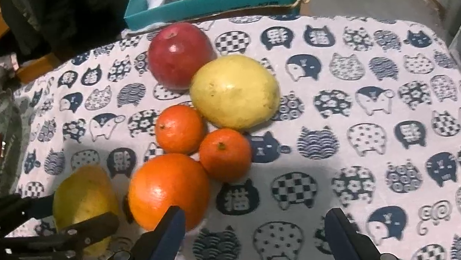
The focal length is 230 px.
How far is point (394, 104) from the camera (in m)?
0.223
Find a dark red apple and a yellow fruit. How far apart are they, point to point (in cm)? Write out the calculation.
Dark red apple: pixel (180, 48), depth ≈ 19.7 cm
Yellow fruit: pixel (235, 93), depth ≈ 18.0 cm
Difference across the image ≈ 7.4 cm
Depth difference = 19.7 - 18.0 = 1.7 cm
Total distance = √(difference across the image² + depth difference²) = √(7.4² + 1.7²) = 7.6 cm
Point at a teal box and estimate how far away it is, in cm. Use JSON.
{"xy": [138, 16], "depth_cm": 35.2}
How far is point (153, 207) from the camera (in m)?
0.144
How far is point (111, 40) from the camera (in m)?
0.673
